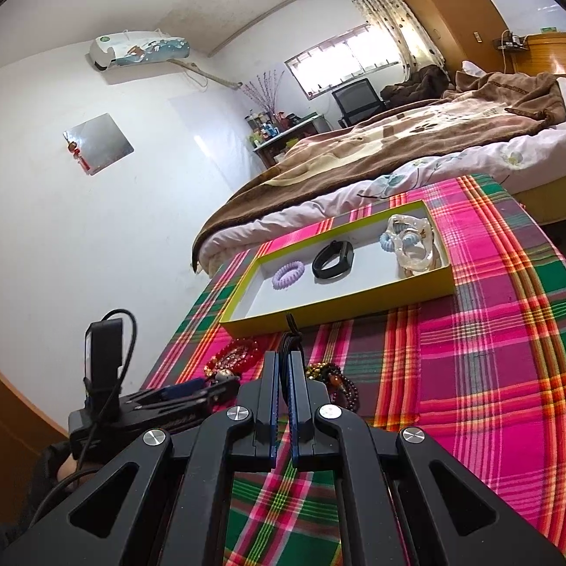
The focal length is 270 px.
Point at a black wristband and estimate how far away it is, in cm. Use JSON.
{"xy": [348, 254], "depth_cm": 33.2}
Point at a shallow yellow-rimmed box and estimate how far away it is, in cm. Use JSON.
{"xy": [396, 289], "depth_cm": 22.6}
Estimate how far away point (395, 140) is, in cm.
91.6
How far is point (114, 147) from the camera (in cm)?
131.1
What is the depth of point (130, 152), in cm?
141.6
